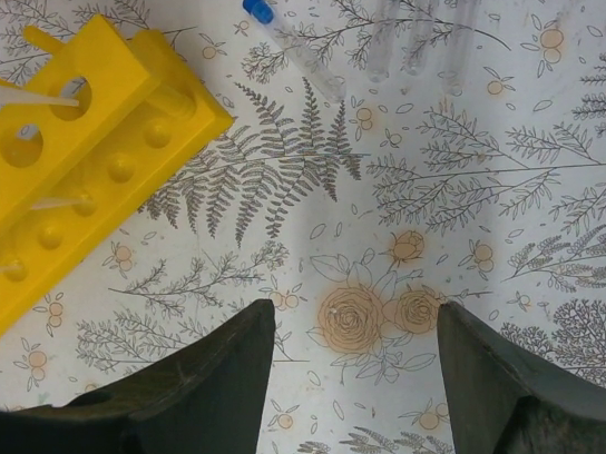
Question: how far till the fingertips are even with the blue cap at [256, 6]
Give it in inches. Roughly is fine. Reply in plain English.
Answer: The gripper's remaining advance to be level with the blue cap at [256, 6] is 9 in.

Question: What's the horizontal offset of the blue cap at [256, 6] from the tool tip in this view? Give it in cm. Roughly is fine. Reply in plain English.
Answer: The lateral offset of the blue cap at [256, 6] from the gripper fingertips is 6 cm to the left.

